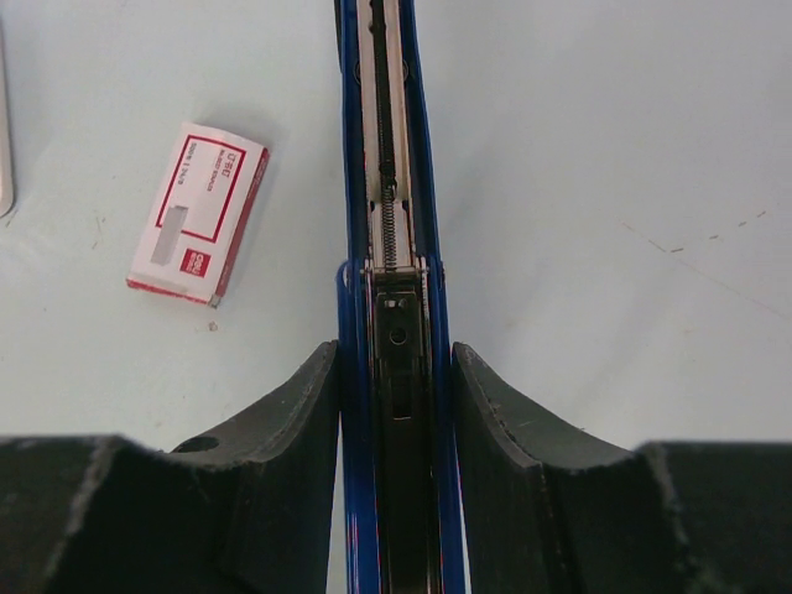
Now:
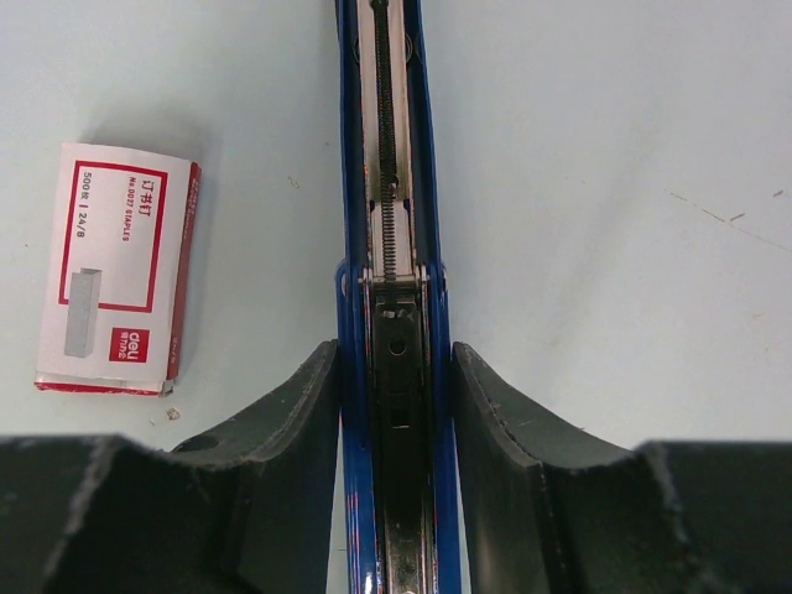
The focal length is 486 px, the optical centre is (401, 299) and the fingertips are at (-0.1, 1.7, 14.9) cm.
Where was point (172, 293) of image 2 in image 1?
[232, 234]
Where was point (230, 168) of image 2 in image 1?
[290, 159]
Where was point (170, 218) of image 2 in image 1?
[241, 181]
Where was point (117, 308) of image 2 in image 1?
[193, 235]
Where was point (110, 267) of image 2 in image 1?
[194, 207]
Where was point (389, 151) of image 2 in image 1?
[388, 157]
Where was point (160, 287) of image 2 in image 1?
[224, 227]
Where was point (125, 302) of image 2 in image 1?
[199, 232]
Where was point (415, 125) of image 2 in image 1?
[412, 135]
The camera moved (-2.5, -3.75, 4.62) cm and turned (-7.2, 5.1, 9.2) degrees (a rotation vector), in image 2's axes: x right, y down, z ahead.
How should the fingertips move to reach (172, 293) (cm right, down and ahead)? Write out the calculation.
Same point in image 1: (232, 234)
Lens distortion: small
With the camera's turn undone = (232, 234) rotated by (7.2, -5.1, -9.2) degrees = (164, 201)
Parallax in y = 201 - 293 = -92 px
Pixels from centre = 201 - 299 = -98 px
Depth = (focal length * move down - pixels from centre * move ahead) / parallax = (486 * (-3.75) - (-98) * 4.62) / (-92) = (-1822.5 - (-452.76)) / (-92) = -1369.74 / (-92) = 14.9 cm
Right of the camera = (x - centre x) * depth / focal length = (172 - 401) * 14.9 / 486 = -7.0 cm
Down from the camera = (y - centre y) * depth / focal length = (293 - 299) * 14.9 / 486 = -0.2 cm
From the fingertips = (right, down, depth) - fingertips = (-7.0, -0.2, 14.9) - (-0.1, 1.7, 14.9) = (-6.9, -1.9, 0.0) cm
If I closed now, would that point be between the fingertips? no
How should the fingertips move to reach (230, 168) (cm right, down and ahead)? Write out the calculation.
Same point in image 1: (290, 159)
Lens distortion: small
With the camera's turn undone = (290, 159) rotated by (7.2, -5.1, -9.2) degrees = (210, 110)
Parallax in y = 110 - 168 = -58 px
Pixels from centre = 110 - 299 = -189 px
Depth = (focal length * move down - pixels from centre * move ahead) / parallax = (486 * (-3.75) - (-189) * 4.62) / (-58) = (-1822.5 - (-873.18)) / (-58) = -949.32 / (-58) = 16.4 cm
Right of the camera = (x - centre x) * depth / focal length = (230 - 401) * 16.4 / 486 = -5.8 cm
Down from the camera = (y - centre y) * depth / focal length = (168 - 299) * 16.4 / 486 = -4.4 cm
From the fingertips = (right, down, depth) - fingertips = (-5.8, -4.4, 16.4) - (-0.1, 1.7, 14.9) = (-5.7, -6.1, 1.5) cm
If I closed now, would that point be between the fingertips? no
